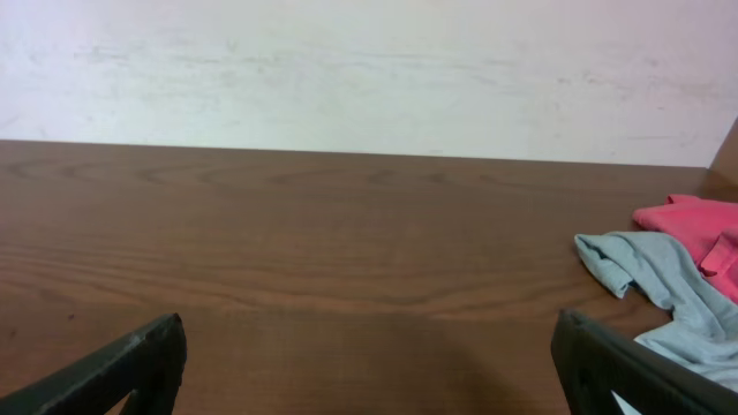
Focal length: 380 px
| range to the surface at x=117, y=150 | 59.7 cm |
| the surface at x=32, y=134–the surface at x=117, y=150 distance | 16.0 cm |
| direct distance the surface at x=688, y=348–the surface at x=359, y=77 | 47.9 cm |
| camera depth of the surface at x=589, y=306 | 33.4 cm |
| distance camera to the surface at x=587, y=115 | 57.4 cm |
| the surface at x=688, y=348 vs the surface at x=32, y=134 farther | the surface at x=32, y=134 |
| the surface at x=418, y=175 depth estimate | 55.1 cm |
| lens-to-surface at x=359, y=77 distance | 55.4 cm |
